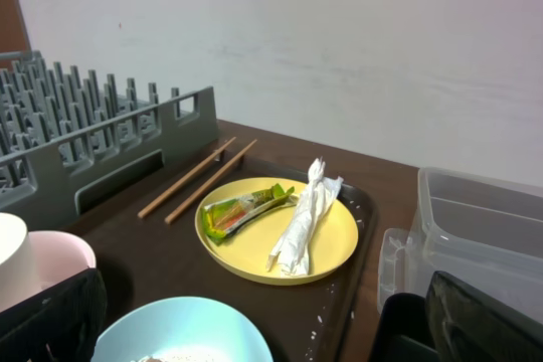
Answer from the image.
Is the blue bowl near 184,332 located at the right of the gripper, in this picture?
No.
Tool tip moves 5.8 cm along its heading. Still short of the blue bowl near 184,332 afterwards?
Yes.
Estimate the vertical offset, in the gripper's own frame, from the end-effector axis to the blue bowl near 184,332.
Down: 13.0 cm.
